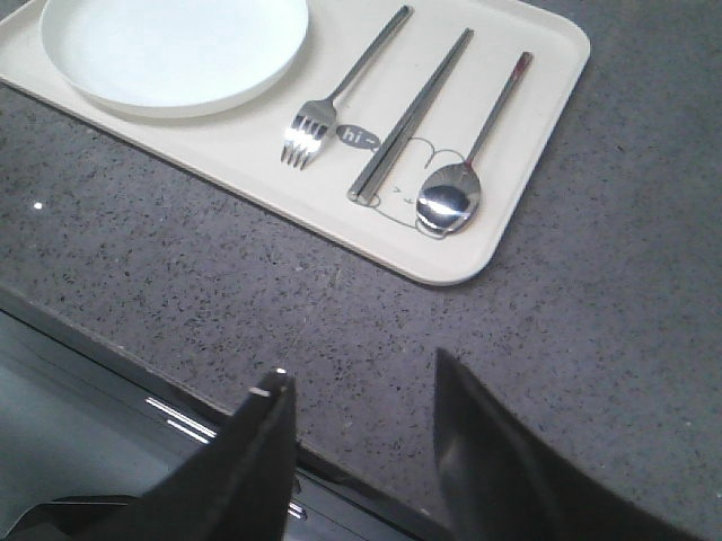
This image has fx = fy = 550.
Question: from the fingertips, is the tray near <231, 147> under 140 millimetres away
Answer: no

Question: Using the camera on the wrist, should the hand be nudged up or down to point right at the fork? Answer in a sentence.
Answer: From the wrist cam's viewpoint, getting the tool on the fork means going up.

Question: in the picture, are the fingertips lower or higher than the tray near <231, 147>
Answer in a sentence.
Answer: In the picture, the fingertips appear lower than the tray near <231, 147>.

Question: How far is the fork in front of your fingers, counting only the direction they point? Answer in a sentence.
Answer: For the fingertips to be even with the fork, the arm must advance 268 millimetres.

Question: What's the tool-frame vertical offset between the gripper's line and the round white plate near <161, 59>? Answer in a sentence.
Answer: Seen from the wrist camera, the round white plate sits off the gripper axis vertically, at 64 millimetres up.

